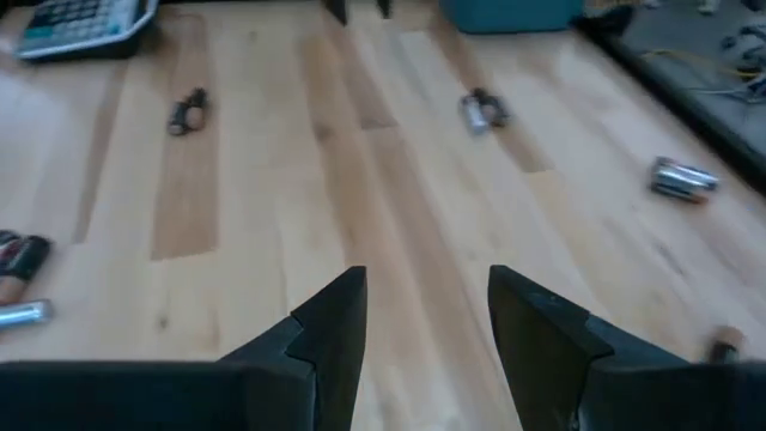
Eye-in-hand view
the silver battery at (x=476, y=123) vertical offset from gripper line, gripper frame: 0.8cm up.
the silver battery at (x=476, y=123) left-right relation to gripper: Right.
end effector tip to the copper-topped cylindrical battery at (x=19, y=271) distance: 28.4cm.
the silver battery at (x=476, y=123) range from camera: 38.1cm.
